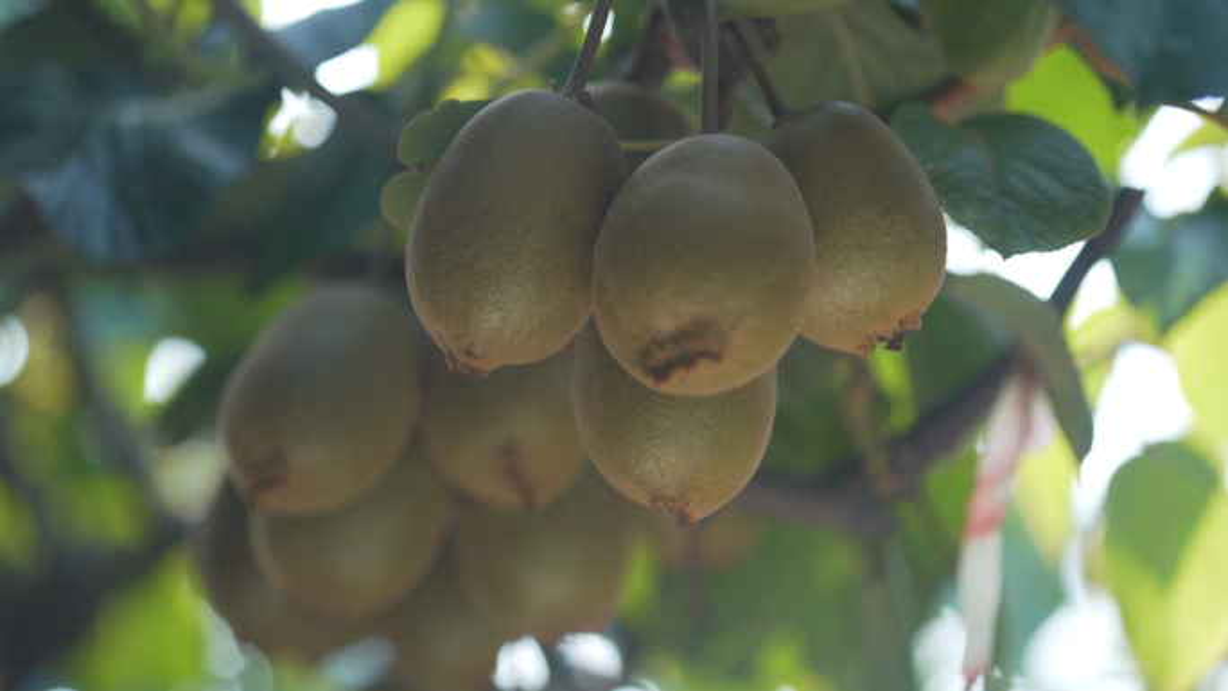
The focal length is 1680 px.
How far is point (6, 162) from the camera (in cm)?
58.9
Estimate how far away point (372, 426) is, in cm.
50.3
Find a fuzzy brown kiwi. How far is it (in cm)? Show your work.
Pixel: (514, 230)
Opposite edges: (464, 370), (557, 94)
Apparent size = √((557 − 464)² + (370 − 94)²) = 291 px
Actual size ≈ 6.2 cm
Distance = focal length × actual size ÷ apparent size = 1680 × 6.2 ÷ 291 = 35.8 cm
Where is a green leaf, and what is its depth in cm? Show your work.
Pixel: (1009, 178)
Opposite edges: (893, 126), (1105, 221)
Apparent size = √((1105 − 893)² + (221 − 126)²) = 232 px
Actual size ≈ 5.8 cm
Distance = focal length × actual size ÷ apparent size = 1680 × 5.8 ÷ 232 = 42.0 cm
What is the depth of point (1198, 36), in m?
0.424
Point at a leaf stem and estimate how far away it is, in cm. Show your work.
Pixel: (760, 70)
Opposite edges: (736, 20), (783, 119)
Apparent size = √((783 − 736)² + (119 − 20)²) = 110 px
Actual size ≈ 2.7 cm
Distance = focal length × actual size ÷ apparent size = 1680 × 2.7 ÷ 110 = 41.2 cm
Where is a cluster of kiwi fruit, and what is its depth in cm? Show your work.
Pixel: (670, 270)
Opposite edges: (406, 264), (939, 270)
Apparent size = √((939 − 406)² + (270 − 264)²) = 533 px
Actual size ≈ 11.4 cm
Distance = focal length × actual size ÷ apparent size = 1680 × 11.4 ÷ 533 = 35.9 cm
